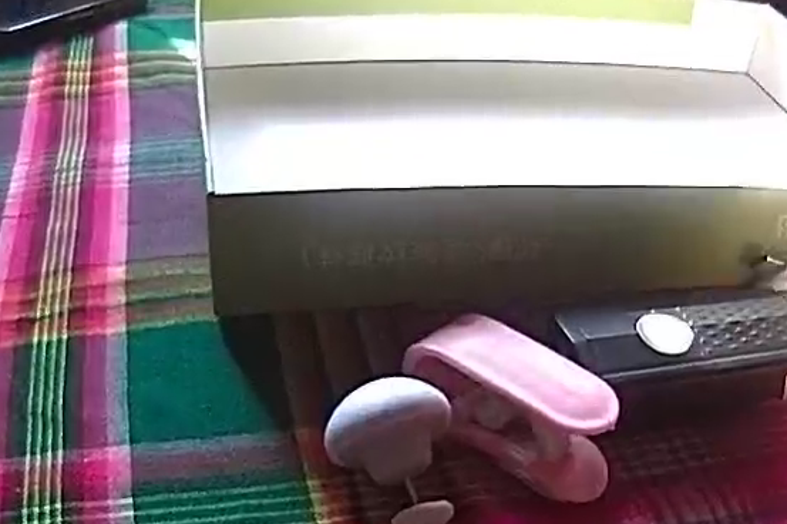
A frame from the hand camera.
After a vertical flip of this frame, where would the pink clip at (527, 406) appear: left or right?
Right.
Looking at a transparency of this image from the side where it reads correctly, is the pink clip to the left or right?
Right.
